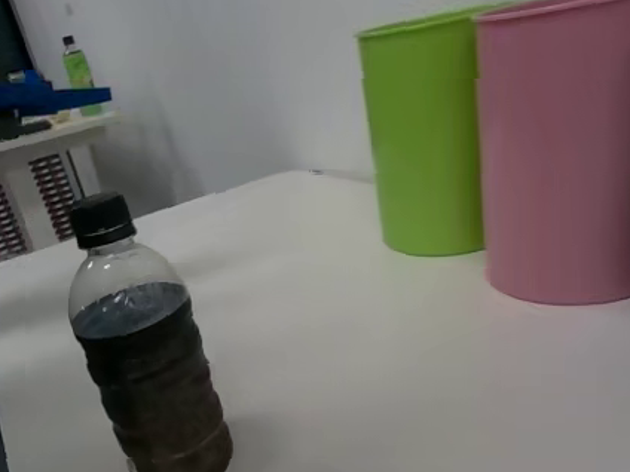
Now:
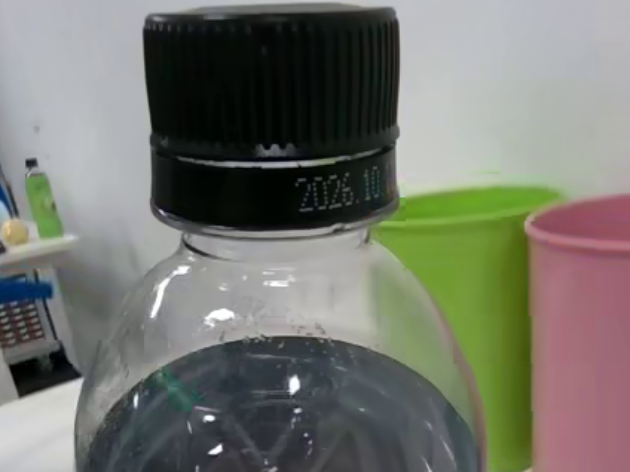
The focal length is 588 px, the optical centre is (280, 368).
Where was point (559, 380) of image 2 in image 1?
[495, 139]
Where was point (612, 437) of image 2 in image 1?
[530, 176]
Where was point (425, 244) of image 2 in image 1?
[404, 46]
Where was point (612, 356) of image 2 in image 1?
[527, 107]
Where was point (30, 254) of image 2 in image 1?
[71, 131]
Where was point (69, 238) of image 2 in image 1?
[106, 114]
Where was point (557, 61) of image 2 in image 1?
out of view
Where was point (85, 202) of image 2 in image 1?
[120, 84]
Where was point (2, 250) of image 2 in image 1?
[47, 126]
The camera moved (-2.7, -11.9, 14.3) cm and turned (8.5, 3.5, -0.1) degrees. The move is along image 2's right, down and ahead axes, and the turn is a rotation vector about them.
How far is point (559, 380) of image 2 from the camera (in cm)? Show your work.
Same point in image 1: (495, 139)
Lens distortion: small
Without the rotation = (495, 139) rotated by (-8.5, -3.5, 0.1) degrees = (447, 238)
Disparity in y = 238 − 380 = -142 px
Pixels from centre = 238 − 368 = -130 px
Depth = (focal length × move down − pixels from centre × move ahead) ÷ disparity = (588 × (-11.9) − (-130) × 14.3) ÷ (-142) = (-6997.2 − (-1859)) ÷ (-142) = -5138.2 ÷ (-142) = 36.2 cm
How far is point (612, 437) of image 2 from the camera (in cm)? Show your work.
Same point in image 1: (530, 176)
Lens distortion: small
Without the rotation = (530, 176) rotated by (-8.5, -3.5, 0.1) degrees = (481, 272)
Disparity in y = 272 − 437 = -165 px
Pixels from centre = 272 − 368 = -96 px
Depth = (focal length × move down − pixels from centre × move ahead) ÷ disparity = (588 × (-11.9) − (-96) × 14.3) ÷ (-165) = (-6997.2 − (-1372.8)) ÷ (-165) = -5624.4 ÷ (-165) = 34.1 cm
